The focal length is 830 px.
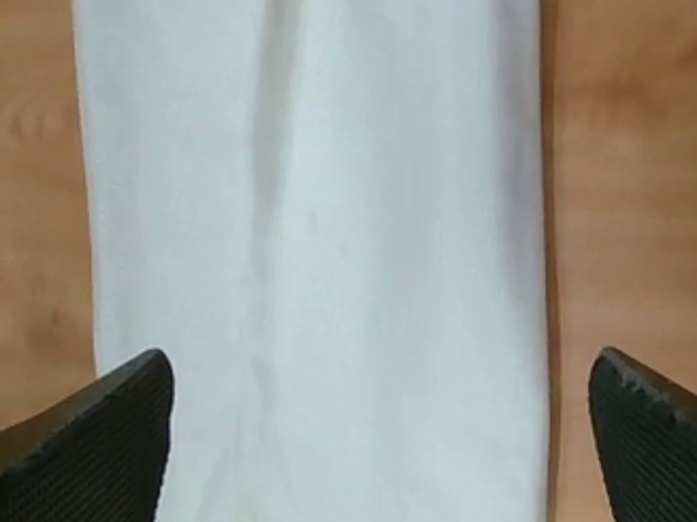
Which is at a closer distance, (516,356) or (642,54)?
(642,54)

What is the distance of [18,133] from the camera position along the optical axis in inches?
15.91

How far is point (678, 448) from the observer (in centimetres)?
10.9

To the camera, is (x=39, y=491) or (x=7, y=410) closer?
(x=39, y=491)

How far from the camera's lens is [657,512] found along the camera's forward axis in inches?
4.64

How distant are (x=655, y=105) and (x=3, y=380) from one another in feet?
1.121

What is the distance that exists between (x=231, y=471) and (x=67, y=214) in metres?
0.144

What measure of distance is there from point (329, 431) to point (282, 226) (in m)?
0.081

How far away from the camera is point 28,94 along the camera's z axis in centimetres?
39.7

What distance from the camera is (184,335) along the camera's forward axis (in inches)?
13.89

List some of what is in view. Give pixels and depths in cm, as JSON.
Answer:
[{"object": "cream-white t-shirt", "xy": [314, 145], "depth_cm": 31.3}]

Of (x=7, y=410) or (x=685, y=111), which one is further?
(x=7, y=410)

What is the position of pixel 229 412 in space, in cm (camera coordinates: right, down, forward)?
(-4.9, 6.3, 34.5)

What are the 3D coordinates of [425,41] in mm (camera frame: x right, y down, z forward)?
(27, -76, 286)

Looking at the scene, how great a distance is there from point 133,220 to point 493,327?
0.554 ft

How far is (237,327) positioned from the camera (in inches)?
13.29

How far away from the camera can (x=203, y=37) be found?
1.106ft

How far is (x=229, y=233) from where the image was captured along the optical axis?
0.336m
